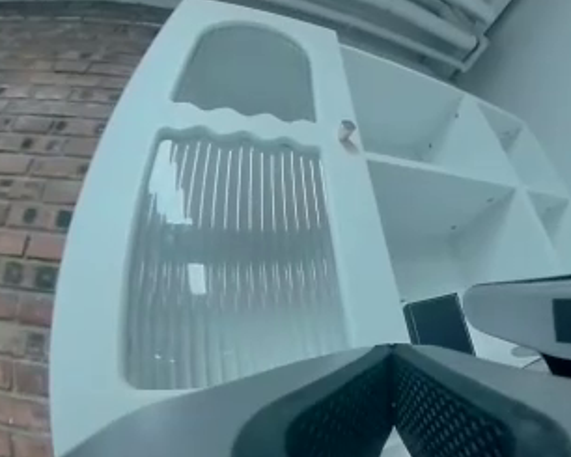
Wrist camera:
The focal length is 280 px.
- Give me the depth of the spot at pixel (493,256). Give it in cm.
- 50 centimetres
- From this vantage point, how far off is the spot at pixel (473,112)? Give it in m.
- 0.56 metres
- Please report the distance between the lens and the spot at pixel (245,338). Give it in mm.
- 233 millimetres
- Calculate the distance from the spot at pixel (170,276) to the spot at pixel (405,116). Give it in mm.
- 668 millimetres
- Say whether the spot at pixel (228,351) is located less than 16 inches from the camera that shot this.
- Yes
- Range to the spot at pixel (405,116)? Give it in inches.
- 26 inches
